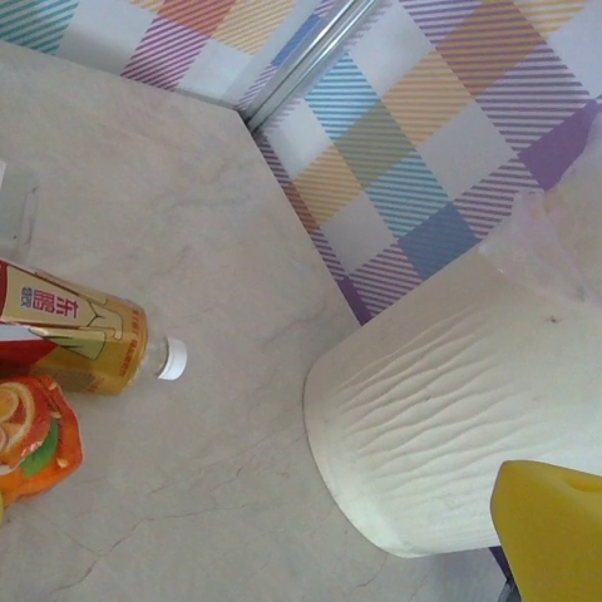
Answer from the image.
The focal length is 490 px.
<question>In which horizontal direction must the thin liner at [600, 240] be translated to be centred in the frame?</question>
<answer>Left</answer>
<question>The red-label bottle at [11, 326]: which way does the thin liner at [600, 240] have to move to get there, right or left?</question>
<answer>Left</answer>
